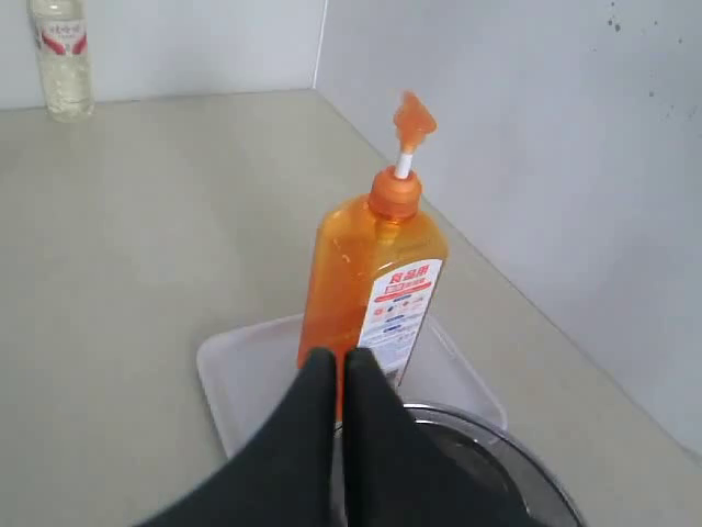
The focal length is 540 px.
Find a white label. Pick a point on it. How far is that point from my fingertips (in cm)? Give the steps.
Where the fingertips would meet: pixel (346, 384), depth ≈ 12.0 cm
White label: pixel (59, 37), depth ≈ 73.0 cm
Forward = object depth - fingertip depth = 73.0 - 12.0 = 61.0 cm
Right of the fingertips ≈ -38.6 cm
Down from the fingertips ≈ -30.3 cm
Total distance = sqrt(forward^2 + right^2 + down^2) = sqrt(61.0^2 + (-38.6)^2 + (-30.3)^2) = 78.3 cm
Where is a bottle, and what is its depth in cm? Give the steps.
Position in the image: (381, 251)
Opposite edges: (317, 234), (436, 278)
Apparent span = sqrt((436 - 317)^2 + (278 - 234)^2) = 127 px
Real span ≈ 9.9 cm
Distance from the camera = focal length * real span / apparent span = 540 * 9.9 / 127 = 42.1 cm
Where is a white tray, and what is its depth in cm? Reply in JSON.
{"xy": [247, 367], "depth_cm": 53.2}
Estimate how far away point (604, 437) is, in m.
0.548
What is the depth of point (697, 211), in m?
0.487
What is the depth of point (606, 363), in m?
0.609
